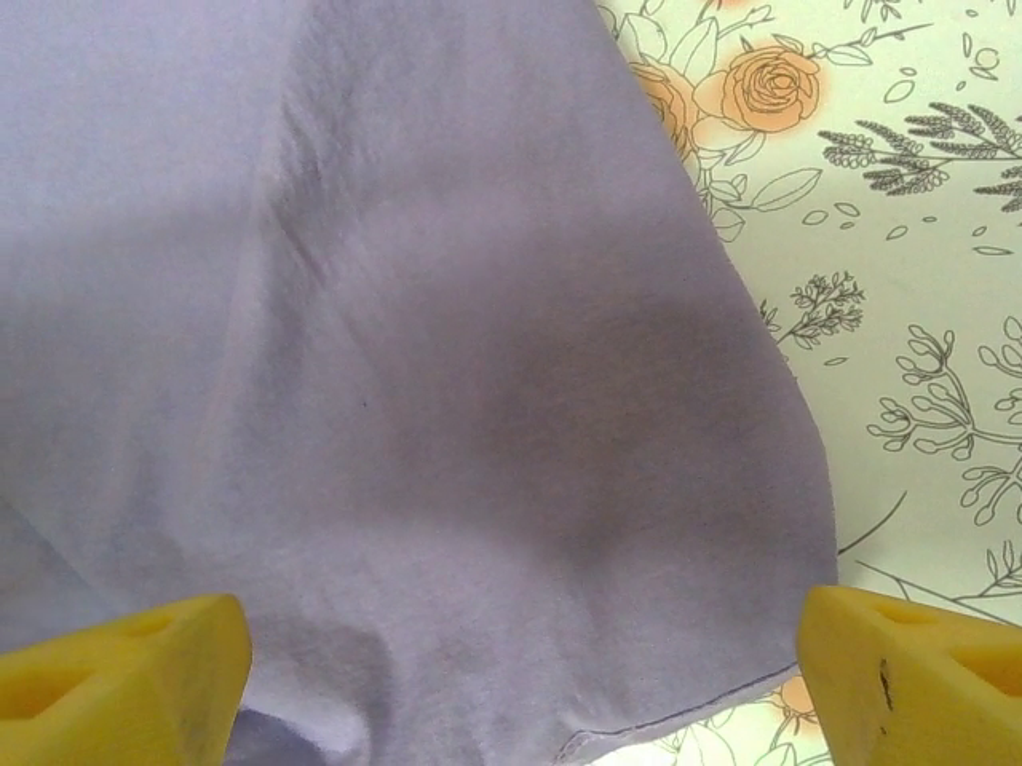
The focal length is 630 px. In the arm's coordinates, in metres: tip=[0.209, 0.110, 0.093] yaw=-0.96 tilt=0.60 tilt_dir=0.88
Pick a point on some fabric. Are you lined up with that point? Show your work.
Fabric: at (388, 347)
Where the gripper would land if it went straight down: (572, 550)
Offset right in the image: about -0.054 m
Offset up in the image: about 0.059 m
Image right, in the arm's axes = (cos(yaw), sin(yaw)) = (cos(-0.96), sin(-0.96)) = (0.574, -0.819)
Image up, in the arm's axes = (-sin(yaw), cos(yaw)) = (0.819, 0.574)
Move = offset right * image right + offset up * image up = -0.054 * (0.574, -0.819) + 0.059 * (0.819, 0.574) = (0.017, 0.078) m
New position = tip + move = (0.209, 0.110) + (0.017, 0.078) = (0.226, 0.188) m
Length of the move = sqrt(0.017^2 + 0.078^2) = 0.080 m
Lined up (within 0.02 m)? 0.080 >= 0.02, so no
